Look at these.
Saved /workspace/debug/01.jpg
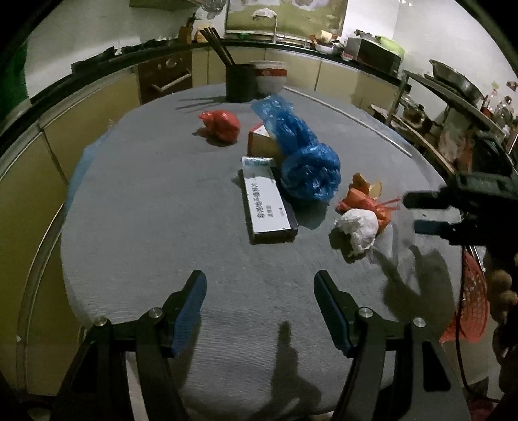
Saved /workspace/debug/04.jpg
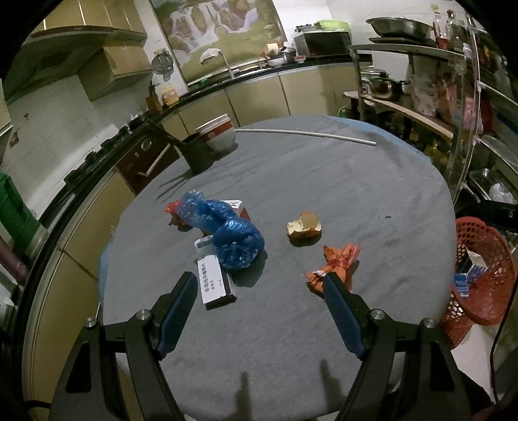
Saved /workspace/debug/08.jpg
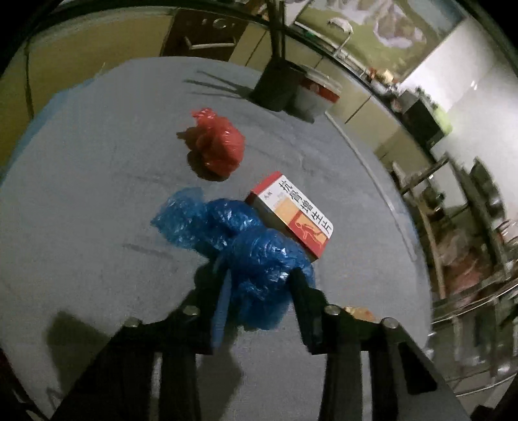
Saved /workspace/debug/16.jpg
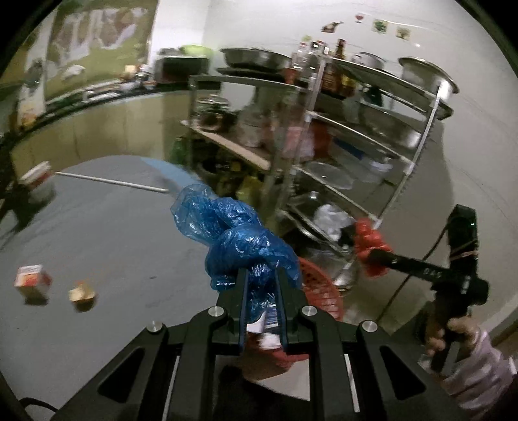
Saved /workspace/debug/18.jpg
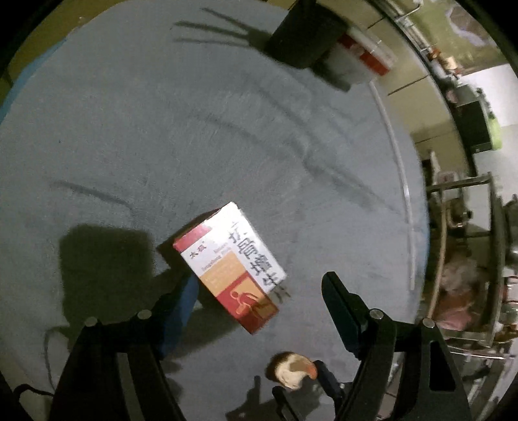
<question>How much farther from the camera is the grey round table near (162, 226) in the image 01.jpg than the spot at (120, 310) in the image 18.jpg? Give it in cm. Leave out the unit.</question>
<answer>7.9</answer>
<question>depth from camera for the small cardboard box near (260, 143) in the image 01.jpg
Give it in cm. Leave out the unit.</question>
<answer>26.2</answer>
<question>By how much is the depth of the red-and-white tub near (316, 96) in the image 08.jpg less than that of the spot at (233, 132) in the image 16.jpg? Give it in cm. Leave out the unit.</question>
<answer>61.6</answer>
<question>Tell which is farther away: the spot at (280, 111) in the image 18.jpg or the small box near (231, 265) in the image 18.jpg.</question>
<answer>spot at (280, 111) in the image 18.jpg</answer>
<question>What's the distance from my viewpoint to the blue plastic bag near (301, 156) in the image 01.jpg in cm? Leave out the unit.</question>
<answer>19.4</answer>
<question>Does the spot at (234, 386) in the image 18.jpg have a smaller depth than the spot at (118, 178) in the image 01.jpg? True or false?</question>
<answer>True</answer>
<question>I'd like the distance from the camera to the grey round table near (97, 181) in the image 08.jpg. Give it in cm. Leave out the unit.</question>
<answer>13.8</answer>
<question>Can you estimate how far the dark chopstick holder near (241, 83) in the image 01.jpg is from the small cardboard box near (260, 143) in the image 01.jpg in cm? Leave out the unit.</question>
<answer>28.7</answer>
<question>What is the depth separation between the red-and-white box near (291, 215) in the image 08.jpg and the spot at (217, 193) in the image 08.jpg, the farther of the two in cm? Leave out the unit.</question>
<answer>3.1</answer>
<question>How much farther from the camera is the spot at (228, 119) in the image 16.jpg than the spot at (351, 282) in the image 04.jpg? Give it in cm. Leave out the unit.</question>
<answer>70.1</answer>
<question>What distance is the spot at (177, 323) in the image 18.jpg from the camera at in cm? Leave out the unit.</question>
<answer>7.8</answer>
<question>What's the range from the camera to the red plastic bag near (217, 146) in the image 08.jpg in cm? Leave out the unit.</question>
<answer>18.4</answer>
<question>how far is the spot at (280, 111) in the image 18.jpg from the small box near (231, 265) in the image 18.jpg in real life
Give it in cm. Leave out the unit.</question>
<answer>17.3</answer>
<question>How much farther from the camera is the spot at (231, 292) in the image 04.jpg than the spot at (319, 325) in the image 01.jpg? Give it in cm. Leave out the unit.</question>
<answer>9.8</answer>
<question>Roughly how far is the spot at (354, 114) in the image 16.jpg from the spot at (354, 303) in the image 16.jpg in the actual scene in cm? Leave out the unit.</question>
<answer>94.9</answer>
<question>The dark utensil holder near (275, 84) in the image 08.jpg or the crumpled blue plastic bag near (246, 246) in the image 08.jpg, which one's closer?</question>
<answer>crumpled blue plastic bag</answer>
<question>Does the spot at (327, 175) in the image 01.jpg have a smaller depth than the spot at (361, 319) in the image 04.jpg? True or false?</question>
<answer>False</answer>
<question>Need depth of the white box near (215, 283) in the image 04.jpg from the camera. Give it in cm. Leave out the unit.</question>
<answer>26.3</answer>
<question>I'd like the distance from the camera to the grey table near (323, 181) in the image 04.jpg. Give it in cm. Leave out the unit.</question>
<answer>36.6</answer>
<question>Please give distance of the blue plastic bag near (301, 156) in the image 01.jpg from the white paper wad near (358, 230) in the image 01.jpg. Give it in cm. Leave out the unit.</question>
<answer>9.7</answer>
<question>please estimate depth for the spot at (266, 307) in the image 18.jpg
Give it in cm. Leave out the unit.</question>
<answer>12.2</answer>
